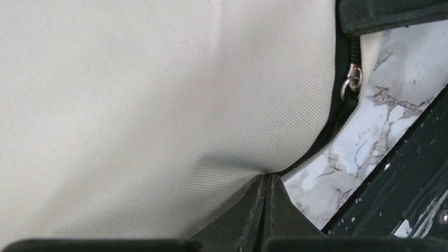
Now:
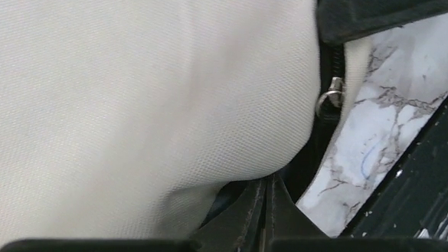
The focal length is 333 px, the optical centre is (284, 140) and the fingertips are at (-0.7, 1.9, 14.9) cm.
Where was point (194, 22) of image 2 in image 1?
[224, 7]
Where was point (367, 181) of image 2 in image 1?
[359, 170]
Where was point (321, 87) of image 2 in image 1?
[337, 75]
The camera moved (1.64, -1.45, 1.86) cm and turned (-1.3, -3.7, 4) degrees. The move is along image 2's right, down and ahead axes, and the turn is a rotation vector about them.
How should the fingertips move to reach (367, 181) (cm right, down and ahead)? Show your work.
In image 1: (359, 170)
Lens distortion: small
Corrected for the turn = (359, 170) rotated by (1.3, 3.7, -4) degrees = (383, 157)
Disparity in y = 157 - 181 = -24 px
Pixels from centre = 157 - 140 = 17 px
Depth = (focal length · move down - pixels from centre · move ahead) / disparity = (333 · (-1.45) - 17 · 1.86) / (-24) = (-482.85 - 31.62) / (-24) = -514.47 / (-24) = 21.4 cm
Right of the camera = (x - centre x) · depth / focal length = (367 - 284) · 21.4 / 333 = 5.3 cm
Down from the camera = (y - centre y) · depth / focal length = (181 - 140) · 21.4 / 333 = 2.6 cm
From the fingertips = (right, down, depth) - fingertips = (5.3, 2.6, 21.4) - (-0.7, 1.9, 14.9) = (6.0, 0.7, 6.5) cm
Would the fingertips close on that exact spot? no
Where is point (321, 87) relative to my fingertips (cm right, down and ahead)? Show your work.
In image 1: (337, 75)
Lens distortion: small
Corrected for the turn = (337, 75) rotated by (1.3, 3.7, -4) degrees = (355, 62)
Disparity in x = 355 - 321 = 34 px
Pixels from centre = 355 - 284 = 71 px
Depth = (focal length · move right - pixels from centre · move ahead) / disparity = (333 · 1.64 - 71 · 1.86) / 34 = (546.12 - 132.06) / 34 = 414.06 / 34 = 12.2 cm
Right of the camera = (x - centre x) · depth / focal length = (321 - 284) · 12.2 / 333 = 1.4 cm
Down from the camera = (y - centre y) · depth / focal length = (87 - 140) · 12.2 / 333 = -1.9 cm
From the fingertips = (right, down, depth) - fingertips = (1.4, -1.9, 12.2) - (-0.7, 1.9, 14.9) = (2.1, -3.8, -2.7) cm
Would the fingertips close on that exact spot? no
